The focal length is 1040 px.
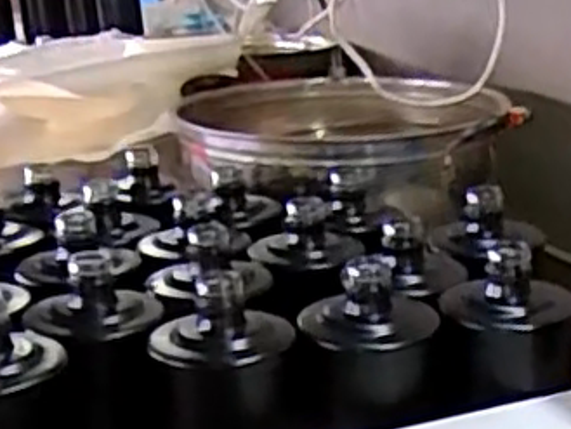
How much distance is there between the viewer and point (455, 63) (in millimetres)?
1341

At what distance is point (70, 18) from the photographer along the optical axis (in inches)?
88.90

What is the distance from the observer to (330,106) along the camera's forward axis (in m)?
1.12

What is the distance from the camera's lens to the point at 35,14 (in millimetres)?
2433

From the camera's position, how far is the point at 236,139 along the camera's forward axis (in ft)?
3.01

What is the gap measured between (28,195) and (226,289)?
311 millimetres

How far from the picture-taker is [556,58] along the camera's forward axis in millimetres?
1114

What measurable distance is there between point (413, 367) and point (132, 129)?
596 mm

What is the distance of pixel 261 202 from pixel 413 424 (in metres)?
0.30

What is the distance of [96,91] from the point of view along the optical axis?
3.529ft

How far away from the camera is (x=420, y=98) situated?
1.06 metres

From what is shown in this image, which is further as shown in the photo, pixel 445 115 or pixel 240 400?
pixel 445 115

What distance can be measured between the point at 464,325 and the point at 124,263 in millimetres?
248

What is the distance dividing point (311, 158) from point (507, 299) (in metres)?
0.34

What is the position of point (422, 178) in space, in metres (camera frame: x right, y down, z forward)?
(0.119, -0.031, 0.892)

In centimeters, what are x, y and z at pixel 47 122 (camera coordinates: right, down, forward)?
(-24.0, -9.2, 107.7)

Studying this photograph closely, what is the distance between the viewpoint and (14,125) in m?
1.08

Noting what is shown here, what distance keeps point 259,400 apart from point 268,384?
0.042ft

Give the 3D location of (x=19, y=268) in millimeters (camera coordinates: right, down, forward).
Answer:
(-171, 35, 682)
